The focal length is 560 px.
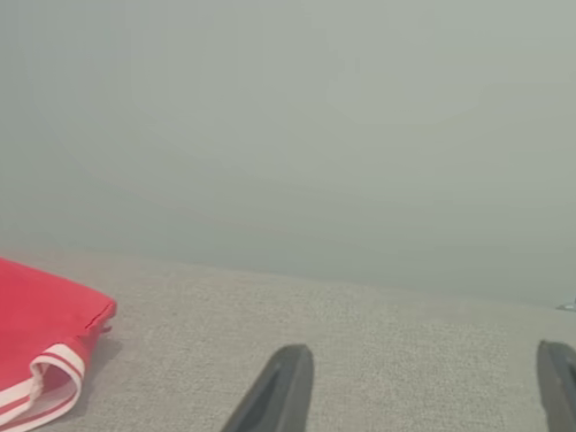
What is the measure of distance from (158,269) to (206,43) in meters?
0.31

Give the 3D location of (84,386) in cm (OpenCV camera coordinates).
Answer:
(-10.0, 8.6, 30.1)

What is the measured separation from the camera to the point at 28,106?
72.0cm

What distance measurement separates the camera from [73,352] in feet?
0.94

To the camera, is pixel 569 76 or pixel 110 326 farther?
pixel 569 76

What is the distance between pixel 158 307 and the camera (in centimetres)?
38.7

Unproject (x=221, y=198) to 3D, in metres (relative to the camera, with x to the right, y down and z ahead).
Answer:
(-0.074, -0.019, 0.725)

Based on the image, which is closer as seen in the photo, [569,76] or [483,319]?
[483,319]

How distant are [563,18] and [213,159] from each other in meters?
0.42

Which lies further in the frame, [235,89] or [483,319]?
[235,89]

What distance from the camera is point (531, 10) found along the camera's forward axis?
1.982 ft

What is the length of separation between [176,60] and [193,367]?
43.9 centimetres

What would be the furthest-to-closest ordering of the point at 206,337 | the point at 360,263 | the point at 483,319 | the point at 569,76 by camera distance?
1. the point at 360,263
2. the point at 569,76
3. the point at 483,319
4. the point at 206,337

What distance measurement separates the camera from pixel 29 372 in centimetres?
28.5

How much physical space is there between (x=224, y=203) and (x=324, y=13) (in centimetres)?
24.4

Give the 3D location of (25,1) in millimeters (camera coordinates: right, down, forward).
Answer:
(-253, -209, 683)

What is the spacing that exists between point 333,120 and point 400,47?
0.352 feet

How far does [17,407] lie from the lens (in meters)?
0.27

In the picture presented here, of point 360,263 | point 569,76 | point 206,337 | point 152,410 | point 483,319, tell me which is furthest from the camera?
point 360,263

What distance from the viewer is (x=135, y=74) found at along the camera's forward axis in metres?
0.69

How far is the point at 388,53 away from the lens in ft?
2.11

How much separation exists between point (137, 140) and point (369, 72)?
0.27m

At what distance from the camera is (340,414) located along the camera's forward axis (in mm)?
279
